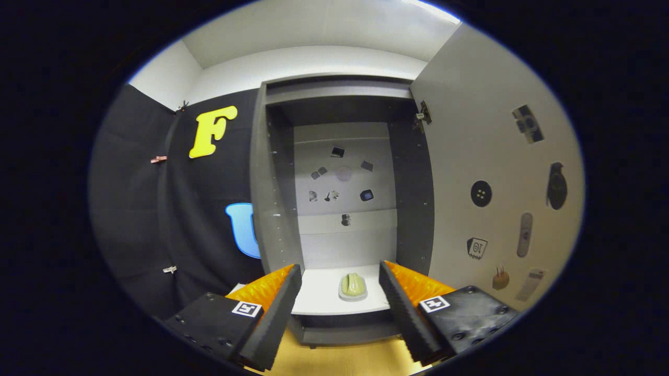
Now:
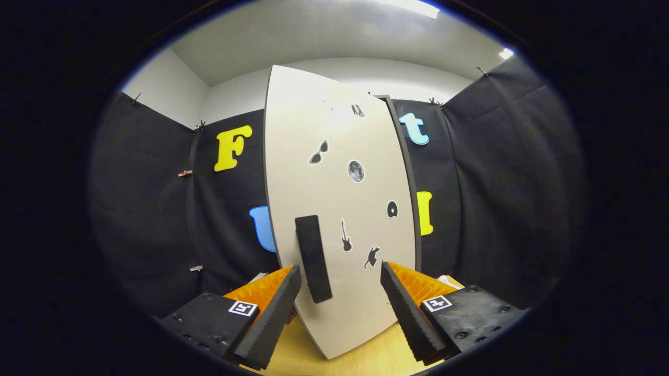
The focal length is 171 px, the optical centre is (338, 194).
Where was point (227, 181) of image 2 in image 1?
[204, 171]
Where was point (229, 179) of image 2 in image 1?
[206, 168]
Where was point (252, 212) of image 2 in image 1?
[229, 209]
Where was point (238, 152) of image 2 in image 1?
[218, 136]
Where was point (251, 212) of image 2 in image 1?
[229, 208]
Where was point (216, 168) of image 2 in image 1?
[191, 154]
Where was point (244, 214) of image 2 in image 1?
[220, 211]
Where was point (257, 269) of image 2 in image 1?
[234, 274]
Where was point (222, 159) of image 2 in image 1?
[200, 144]
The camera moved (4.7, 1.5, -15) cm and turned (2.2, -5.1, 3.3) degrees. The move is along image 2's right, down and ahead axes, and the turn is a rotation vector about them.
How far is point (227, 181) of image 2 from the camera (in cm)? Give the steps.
Same point in image 1: (204, 171)
Lens distortion: too large to triangulate
Estimated depth ≈ 77.6 cm
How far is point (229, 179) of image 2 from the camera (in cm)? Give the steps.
Same point in image 1: (206, 168)
Lens distortion: too large to triangulate
Estimated depth ≈ 77.8 cm
